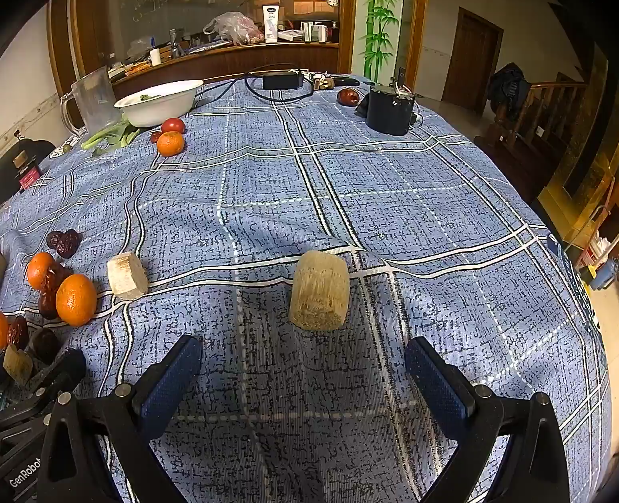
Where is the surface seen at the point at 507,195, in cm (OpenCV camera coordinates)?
(20.1, -6.0, 18.4)

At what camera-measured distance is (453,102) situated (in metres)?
3.21

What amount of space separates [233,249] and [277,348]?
0.06 meters

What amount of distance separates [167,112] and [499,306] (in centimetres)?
44.1

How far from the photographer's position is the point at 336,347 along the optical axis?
10.8cm

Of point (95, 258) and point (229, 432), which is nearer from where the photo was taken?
point (229, 432)

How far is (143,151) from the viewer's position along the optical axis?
0.785 ft

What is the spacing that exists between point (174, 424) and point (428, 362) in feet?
0.36

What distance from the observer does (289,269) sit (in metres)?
0.13

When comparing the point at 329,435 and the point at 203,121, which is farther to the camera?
the point at 203,121

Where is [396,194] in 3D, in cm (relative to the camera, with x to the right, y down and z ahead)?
(7.1, -4.7, 18.9)

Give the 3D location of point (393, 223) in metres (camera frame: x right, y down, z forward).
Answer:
(0.059, -0.020, 0.166)

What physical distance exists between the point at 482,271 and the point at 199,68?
99.9 centimetres

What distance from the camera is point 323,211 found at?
0.17m

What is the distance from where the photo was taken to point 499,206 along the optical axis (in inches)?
6.92

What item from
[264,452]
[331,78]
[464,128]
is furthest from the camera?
[464,128]

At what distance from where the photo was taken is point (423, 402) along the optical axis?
0.09 m

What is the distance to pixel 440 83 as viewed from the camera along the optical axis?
302.8 centimetres

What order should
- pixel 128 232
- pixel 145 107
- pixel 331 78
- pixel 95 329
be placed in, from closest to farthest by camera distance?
pixel 95 329 → pixel 128 232 → pixel 145 107 → pixel 331 78

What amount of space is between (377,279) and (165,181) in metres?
0.18

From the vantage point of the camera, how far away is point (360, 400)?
9.2 centimetres

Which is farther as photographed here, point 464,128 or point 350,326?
point 464,128

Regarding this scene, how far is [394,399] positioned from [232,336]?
8.1 cm
